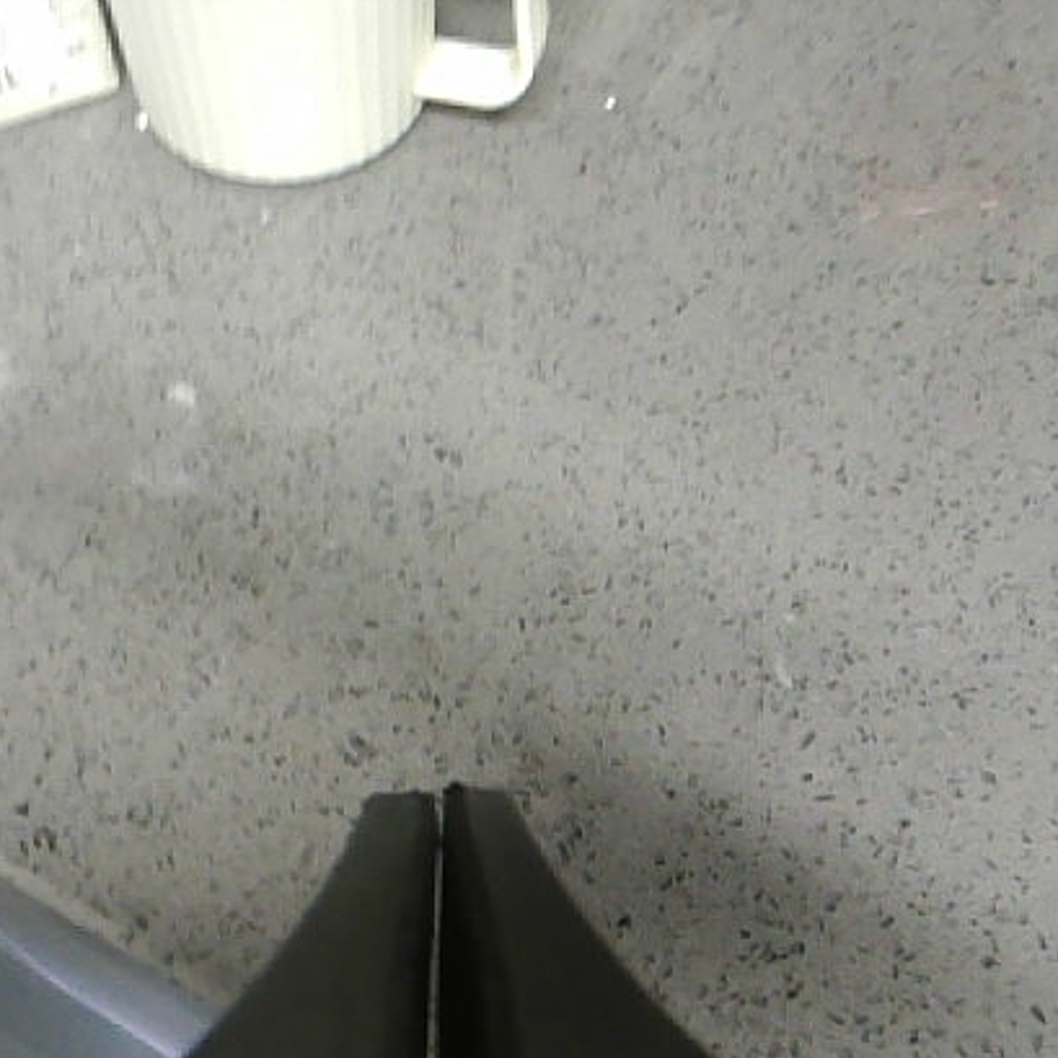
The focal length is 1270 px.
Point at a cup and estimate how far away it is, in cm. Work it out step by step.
Pixel: (272, 84)
Edges: (135, 85), (526, 85)
Apparent size = 526 − 135 = 391 px
Actual size ≈ 9.4 cm
Depth = focal length × actual size / apparent size = 1270 × 9.4 / 391 = 30.5 cm
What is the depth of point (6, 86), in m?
0.315
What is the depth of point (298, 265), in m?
0.301
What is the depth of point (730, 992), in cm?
21.6
